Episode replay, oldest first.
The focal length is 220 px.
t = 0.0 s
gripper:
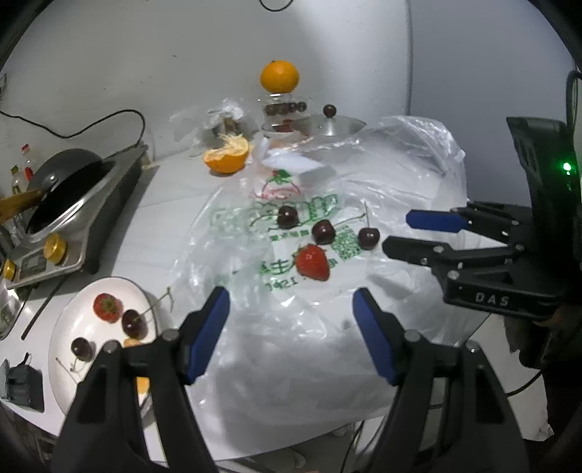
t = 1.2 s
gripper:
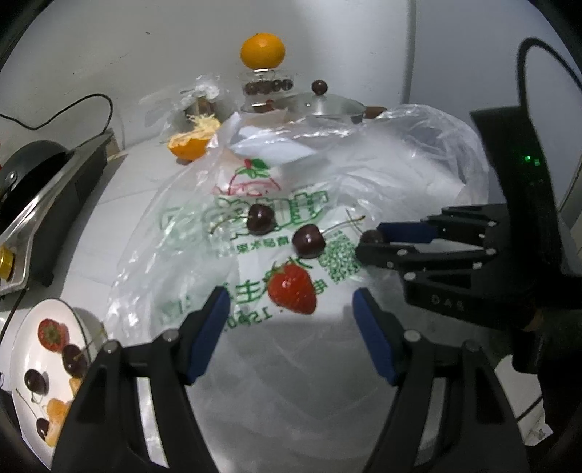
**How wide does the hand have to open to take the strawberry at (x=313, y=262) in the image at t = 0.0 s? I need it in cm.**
3.6 centimeters.

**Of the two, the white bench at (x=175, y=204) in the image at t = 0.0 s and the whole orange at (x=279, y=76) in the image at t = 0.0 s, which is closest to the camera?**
The white bench.

